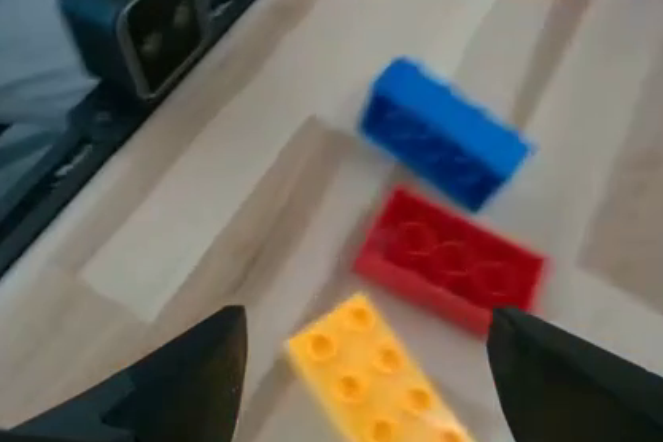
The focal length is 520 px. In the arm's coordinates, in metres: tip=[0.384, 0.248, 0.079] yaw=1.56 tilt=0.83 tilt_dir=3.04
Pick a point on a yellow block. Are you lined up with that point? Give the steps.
Yellow block: pixel (382, 401)
Going straight down, the gripper lands at: (336, 381)
Offset right in the image ≈ 0.014 m
Offset up in the image ≈ -0.006 m
Image right, in the arm's axes = (cos(yaw), sin(yaw)) = (cos(1.56), sin(1.56)) = (0.011, 1.000)
Image up, in the arm's axes = (-sin(yaw), cos(yaw)) = (-1.000, 0.011)
Move = offset right · image right + offset up · image up = 0.014 · (0.011, 1.000) + (-0.006) · (-1.000, 0.011) = (0.006, 0.014) m
Goal = tip + move = (0.384, 0.248) + (0.006, 0.014) = (0.390, 0.262) m
Distance to move = √(0.006² + 0.014²) = 0.015 m
Lined up (within 0.02 m)? 0.015 < 0.02, so yes
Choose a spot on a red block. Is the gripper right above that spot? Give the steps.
Red block: pixel (452, 259)
Going straight down, the gripper lands at: (336, 381)
Offset right in the image ≈ 0.041 m
Offset up in the image ≈ 0.042 m
Image right, in the arm's axes = (cos(yaw), sin(yaw)) = (cos(1.56), sin(1.56)) = (0.011, 1.000)
Image up, in the arm's axes = (-sin(yaw), cos(yaw)) = (-1.000, 0.011)
Move = offset right · image right + offset up · image up = 0.041 · (0.011, 1.000) + 0.042 · (-1.000, 0.011) = (-0.042, 0.041) m
Goal = tip + move = (0.384, 0.248) + (-0.042, 0.041) = (0.342, 0.289) m
Distance to move = √((-0.042)² + 0.041²) = 0.059 m
Lined up (within 0.02 m)? 0.059 ≥ 0.02, so no
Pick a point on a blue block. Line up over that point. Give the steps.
Blue block: pixel (445, 108)
Going straight down, the gripper lands at: (336, 381)
Offset right in the image ≈ 0.039 m
Offset up in the image ≈ 0.097 m
Image right, in the arm's axes = (cos(yaw), sin(yaw)) = (cos(1.56), sin(1.56)) = (0.011, 1.000)
Image up, in the arm's axes = (-sin(yaw), cos(yaw)) = (-1.000, 0.011)
Move = offset right · image right + offset up · image up = 0.039 · (0.011, 1.000) + 0.097 · (-1.000, 0.011) = (-0.097, 0.040) m
Goal = tip + move = (0.384, 0.248) + (-0.097, 0.040) = (0.287, 0.288) m
Distance to move = √((-0.097)² + 0.040²) = 0.105 m
Lined up before the move (within 0.02 m)? 0.105 ≥ 0.02, so no
